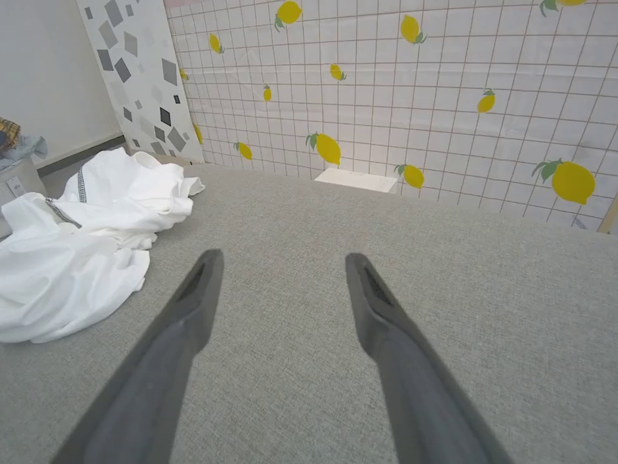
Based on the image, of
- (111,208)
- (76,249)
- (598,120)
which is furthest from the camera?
(598,120)

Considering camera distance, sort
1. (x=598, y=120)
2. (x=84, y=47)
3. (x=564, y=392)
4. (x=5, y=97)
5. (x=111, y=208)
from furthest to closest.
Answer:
(x=84, y=47)
(x=5, y=97)
(x=598, y=120)
(x=111, y=208)
(x=564, y=392)

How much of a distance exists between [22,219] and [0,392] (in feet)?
0.529

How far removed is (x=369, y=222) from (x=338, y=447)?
223mm

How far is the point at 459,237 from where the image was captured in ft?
1.049

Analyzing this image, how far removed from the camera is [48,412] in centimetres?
18.9

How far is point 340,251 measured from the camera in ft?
0.990

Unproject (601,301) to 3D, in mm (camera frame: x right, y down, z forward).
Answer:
(210, 50, 245)

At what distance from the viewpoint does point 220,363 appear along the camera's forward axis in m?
0.209

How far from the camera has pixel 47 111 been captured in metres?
1.489

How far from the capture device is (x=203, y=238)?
0.331 metres

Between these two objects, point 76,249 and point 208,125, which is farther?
point 208,125

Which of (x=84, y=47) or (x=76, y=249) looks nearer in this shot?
(x=76, y=249)

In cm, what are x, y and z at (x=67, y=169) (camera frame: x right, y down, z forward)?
(-132.8, -34.8, 160.6)

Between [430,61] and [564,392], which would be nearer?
[564,392]

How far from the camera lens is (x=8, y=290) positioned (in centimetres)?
22.2

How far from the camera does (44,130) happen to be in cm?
150.3

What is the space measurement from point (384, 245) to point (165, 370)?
26.7 cm

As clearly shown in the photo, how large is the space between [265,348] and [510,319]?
0.169 meters

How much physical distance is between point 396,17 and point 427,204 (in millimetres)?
555

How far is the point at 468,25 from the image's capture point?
2.181 ft

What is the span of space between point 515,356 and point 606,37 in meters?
0.680

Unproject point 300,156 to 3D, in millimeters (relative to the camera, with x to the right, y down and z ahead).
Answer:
(-28, -243, 1036)
